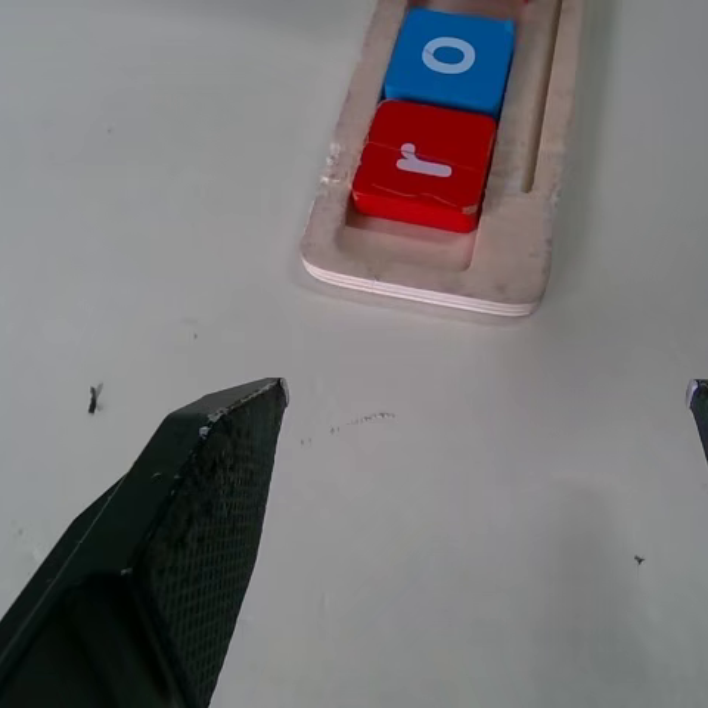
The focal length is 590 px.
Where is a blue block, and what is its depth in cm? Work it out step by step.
Position in the image: (452, 59)
Opposite edges: (395, 50), (508, 70)
Apparent size = √((508 - 395)² + (70 - 50)²) = 115 px
True size ≈ 3.0 cm
Distance from the camera = focal length · true size / apparent size = 590 · 3.0 / 115 = 15.4 cm
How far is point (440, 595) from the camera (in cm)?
11.7
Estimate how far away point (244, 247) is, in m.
0.144
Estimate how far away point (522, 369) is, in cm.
13.5
